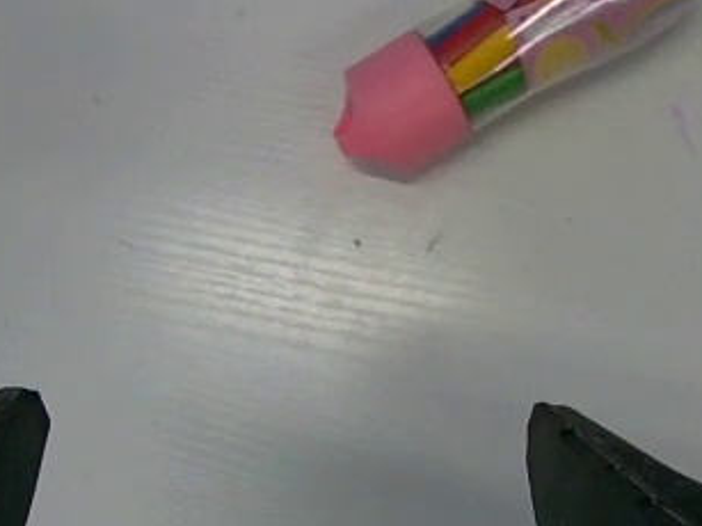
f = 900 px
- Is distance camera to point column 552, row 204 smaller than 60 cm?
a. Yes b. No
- a. Yes
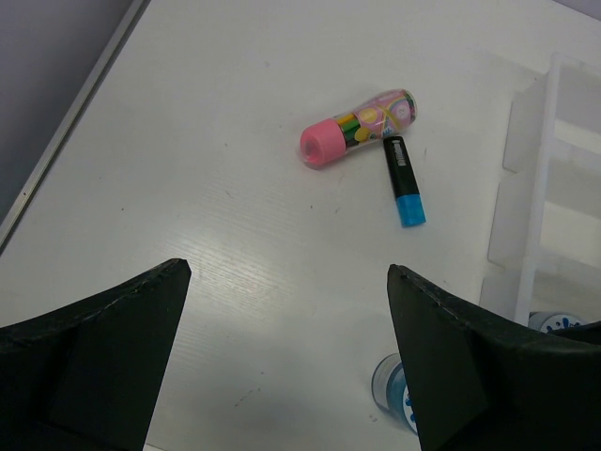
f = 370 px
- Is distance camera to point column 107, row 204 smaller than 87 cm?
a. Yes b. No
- a. Yes
